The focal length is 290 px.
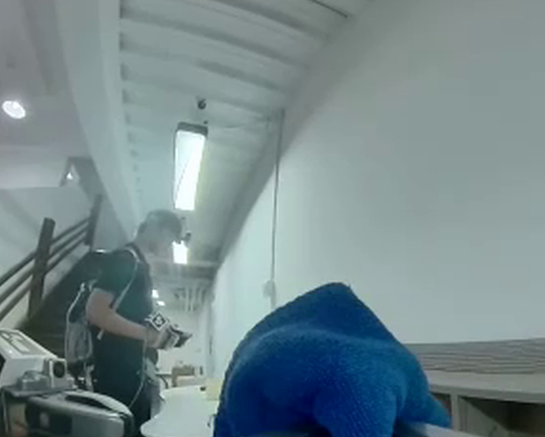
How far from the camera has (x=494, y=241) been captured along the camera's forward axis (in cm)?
38.9

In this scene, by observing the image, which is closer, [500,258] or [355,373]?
[355,373]

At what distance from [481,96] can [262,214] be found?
171.6 centimetres

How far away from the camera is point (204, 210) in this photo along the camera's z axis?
3.69 metres

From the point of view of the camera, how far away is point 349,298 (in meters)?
0.11

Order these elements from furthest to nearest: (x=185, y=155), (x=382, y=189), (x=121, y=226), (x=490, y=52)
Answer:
(x=121, y=226) > (x=185, y=155) > (x=382, y=189) > (x=490, y=52)

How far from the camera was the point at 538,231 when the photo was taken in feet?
1.02

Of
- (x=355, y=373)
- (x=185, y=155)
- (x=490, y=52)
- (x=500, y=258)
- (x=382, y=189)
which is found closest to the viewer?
(x=355, y=373)

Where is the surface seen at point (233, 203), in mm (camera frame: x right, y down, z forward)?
(-448, -176, 3490)

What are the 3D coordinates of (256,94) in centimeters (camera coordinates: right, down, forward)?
(-14.1, -87.4, 210.8)

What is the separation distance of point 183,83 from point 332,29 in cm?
104.7

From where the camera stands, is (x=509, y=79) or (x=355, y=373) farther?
(x=509, y=79)

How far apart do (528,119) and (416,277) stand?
0.39 m

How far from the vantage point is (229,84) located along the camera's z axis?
6.730ft

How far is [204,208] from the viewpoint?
3.67 meters

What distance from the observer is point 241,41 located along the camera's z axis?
1.73 meters

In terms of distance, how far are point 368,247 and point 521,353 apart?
1.708 feet

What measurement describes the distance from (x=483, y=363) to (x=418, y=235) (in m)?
0.32

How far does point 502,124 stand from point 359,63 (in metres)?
0.83

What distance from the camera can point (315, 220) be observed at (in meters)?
1.19

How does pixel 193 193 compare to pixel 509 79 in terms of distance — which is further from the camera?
pixel 193 193

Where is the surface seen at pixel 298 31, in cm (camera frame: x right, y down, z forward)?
(8.7, -108.7, 162.4)

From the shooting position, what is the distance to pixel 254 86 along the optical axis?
6.707 feet
